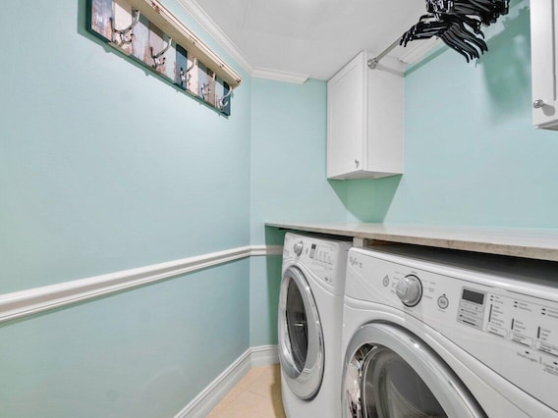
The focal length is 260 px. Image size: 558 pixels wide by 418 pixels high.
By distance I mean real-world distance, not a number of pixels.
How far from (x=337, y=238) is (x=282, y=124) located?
123 cm

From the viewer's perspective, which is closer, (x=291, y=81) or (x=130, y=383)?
(x=130, y=383)

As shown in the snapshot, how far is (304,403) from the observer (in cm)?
117

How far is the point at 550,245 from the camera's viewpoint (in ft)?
1.54

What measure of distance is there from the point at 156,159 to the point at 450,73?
167cm

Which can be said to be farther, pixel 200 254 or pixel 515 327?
pixel 200 254

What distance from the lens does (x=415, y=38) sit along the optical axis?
1.26m

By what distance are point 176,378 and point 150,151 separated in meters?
1.06

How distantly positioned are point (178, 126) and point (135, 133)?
0.27 metres

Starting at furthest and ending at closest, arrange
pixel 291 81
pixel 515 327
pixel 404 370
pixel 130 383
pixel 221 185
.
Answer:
pixel 291 81
pixel 221 185
pixel 130 383
pixel 404 370
pixel 515 327

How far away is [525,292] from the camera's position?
1.37 ft

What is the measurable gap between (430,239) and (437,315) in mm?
183

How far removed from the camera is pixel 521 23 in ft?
3.76

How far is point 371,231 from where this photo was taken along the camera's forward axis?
3.05 feet

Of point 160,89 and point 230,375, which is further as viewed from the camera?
point 230,375

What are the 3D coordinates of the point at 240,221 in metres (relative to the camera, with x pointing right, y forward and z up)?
(-0.27, 1.85, -0.09)

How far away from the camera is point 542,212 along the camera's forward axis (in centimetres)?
108

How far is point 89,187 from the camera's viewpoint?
0.92m

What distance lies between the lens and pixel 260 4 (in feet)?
4.56

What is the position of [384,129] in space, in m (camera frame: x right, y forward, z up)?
(0.73, 1.82, 0.55)

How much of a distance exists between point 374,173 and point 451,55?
79 centimetres

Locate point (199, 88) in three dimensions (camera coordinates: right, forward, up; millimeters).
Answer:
(-430, 1447, 655)

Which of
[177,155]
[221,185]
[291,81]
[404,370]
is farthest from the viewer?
[291,81]
